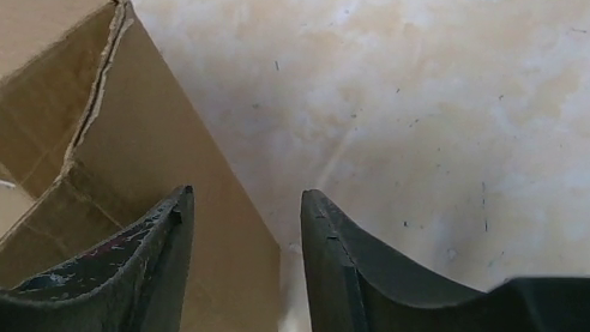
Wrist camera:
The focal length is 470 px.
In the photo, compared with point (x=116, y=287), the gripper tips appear higher.
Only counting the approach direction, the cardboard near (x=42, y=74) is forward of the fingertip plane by 1.9 cm.
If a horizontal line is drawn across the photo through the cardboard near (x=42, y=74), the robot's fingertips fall below it.
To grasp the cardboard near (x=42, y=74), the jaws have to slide left.
